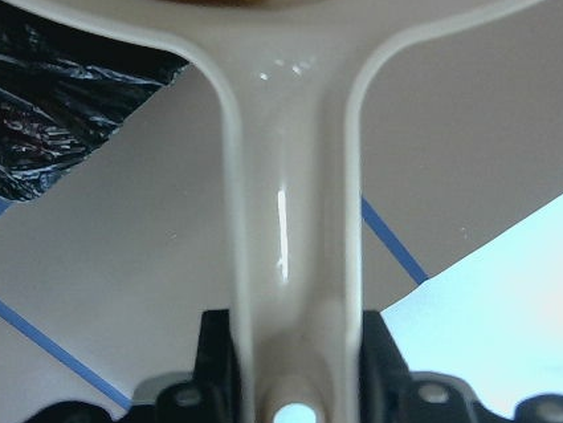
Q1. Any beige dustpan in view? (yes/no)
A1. Yes.

